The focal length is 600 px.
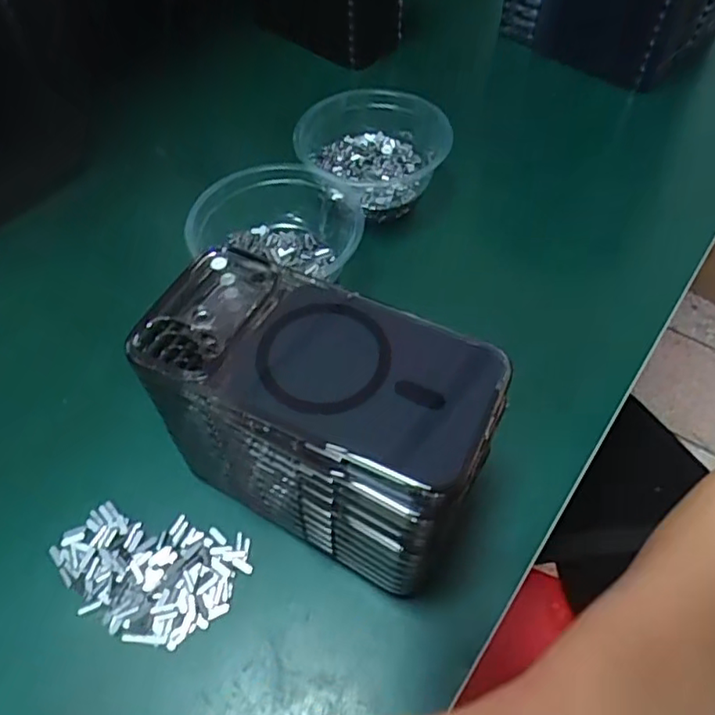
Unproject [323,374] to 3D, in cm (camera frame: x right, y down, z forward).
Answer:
(-1.4, 0.7, 24.1)

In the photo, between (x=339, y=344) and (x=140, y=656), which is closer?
(x=339, y=344)

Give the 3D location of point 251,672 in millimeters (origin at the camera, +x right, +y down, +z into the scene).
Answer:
(-50, 150, 288)

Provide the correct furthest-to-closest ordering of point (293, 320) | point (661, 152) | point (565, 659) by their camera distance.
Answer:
point (661, 152) → point (293, 320) → point (565, 659)

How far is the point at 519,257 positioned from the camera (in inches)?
35.39

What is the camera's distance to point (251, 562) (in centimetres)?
31.6

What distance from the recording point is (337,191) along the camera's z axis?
0.42 m

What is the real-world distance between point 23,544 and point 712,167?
88.4 cm

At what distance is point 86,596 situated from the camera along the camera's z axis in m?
0.31

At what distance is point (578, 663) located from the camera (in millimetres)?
188

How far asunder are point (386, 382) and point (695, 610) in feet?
0.44

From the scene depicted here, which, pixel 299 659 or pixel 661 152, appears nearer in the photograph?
pixel 299 659

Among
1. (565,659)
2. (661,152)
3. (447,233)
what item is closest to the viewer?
(565,659)

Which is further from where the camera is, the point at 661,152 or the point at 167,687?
the point at 661,152

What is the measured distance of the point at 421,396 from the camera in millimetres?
235

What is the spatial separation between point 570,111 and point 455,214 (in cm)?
22.5

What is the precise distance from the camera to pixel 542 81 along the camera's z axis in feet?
1.97

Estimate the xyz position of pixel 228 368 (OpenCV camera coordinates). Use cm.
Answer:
(-5.4, 0.4, 25.1)

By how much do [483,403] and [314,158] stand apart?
0.955 ft

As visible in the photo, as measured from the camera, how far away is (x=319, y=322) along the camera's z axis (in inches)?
10.10

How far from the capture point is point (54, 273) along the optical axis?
1.466 ft

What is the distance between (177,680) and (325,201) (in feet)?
1.00

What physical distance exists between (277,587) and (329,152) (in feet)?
1.05
